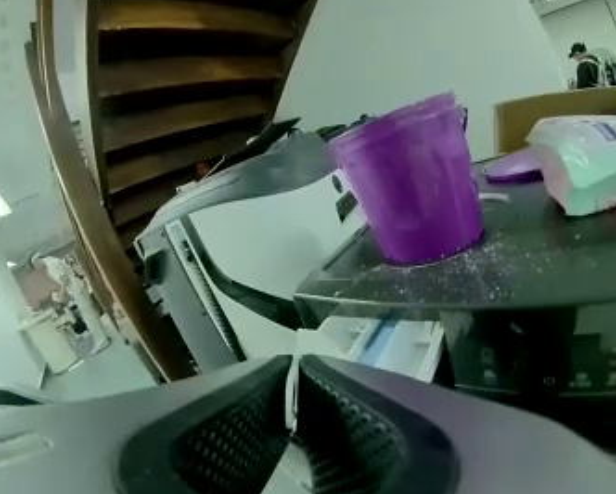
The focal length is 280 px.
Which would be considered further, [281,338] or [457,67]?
[457,67]

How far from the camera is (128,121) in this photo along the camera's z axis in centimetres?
115.5

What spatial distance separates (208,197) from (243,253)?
0.154 meters

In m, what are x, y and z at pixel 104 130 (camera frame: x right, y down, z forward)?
(-0.952, -0.525, 1.065)

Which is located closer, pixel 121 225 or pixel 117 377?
pixel 121 225

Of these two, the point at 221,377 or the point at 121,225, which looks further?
the point at 121,225

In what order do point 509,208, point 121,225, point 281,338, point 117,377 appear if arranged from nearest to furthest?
1. point 509,208
2. point 281,338
3. point 121,225
4. point 117,377

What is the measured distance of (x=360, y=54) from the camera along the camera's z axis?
137.5 centimetres

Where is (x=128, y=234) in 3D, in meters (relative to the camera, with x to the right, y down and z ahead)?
(-1.117, -0.059, 1.571)

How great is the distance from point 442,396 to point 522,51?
1732mm

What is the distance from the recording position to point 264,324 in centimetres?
66.7

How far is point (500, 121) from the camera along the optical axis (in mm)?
826

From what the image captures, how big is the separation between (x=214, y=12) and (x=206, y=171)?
87.8 centimetres

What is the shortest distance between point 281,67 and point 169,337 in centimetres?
179.6

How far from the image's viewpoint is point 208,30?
1.031 metres

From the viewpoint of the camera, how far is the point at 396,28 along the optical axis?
1.222 metres

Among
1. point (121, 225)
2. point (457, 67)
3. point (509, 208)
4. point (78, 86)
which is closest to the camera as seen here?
point (509, 208)

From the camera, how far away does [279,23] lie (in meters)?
1.328

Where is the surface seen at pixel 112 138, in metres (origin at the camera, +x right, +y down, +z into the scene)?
(-0.927, -0.497, 1.097)

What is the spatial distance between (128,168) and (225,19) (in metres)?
0.925

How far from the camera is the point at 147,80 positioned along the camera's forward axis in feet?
3.348

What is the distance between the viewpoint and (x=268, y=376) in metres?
0.097

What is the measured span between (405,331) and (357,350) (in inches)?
2.26
